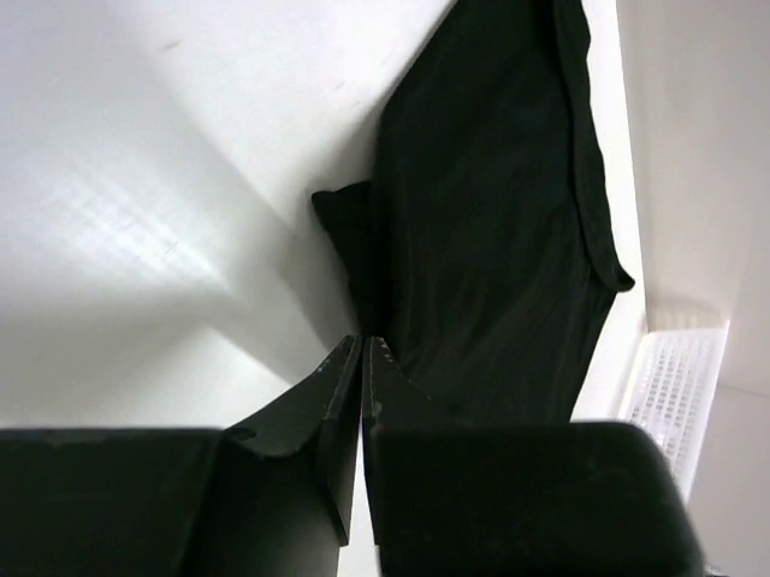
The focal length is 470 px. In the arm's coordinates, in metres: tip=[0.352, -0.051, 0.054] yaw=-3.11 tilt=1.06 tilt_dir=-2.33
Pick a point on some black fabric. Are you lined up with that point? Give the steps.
Black fabric: at (474, 243)
Where the gripper would land if lowered straight down: (275, 324)
Offset right in the picture ≈ 0.142 m
Offset up in the picture ≈ 0.019 m
Picture right, in the arm's axes = (cos(yaw), sin(yaw)) = (cos(-3.11), sin(-3.11)) = (-1.000, -0.032)
Picture up, in the arm's axes = (-sin(yaw), cos(yaw)) = (0.032, -1.000)
Move = offset right * picture right + offset up * picture up = 0.142 * (-1.000, -0.032) + 0.019 * (0.032, -1.000) = (-0.141, -0.024) m
Target = tip + move = (0.352, -0.051) + (-0.141, -0.024) = (0.211, -0.075) m
Length of the move = sqrt((-0.141)^2 + (-0.024)^2) = 0.143 m
Lined up (within 0.02 m)? 0.143 >= 0.02, so no
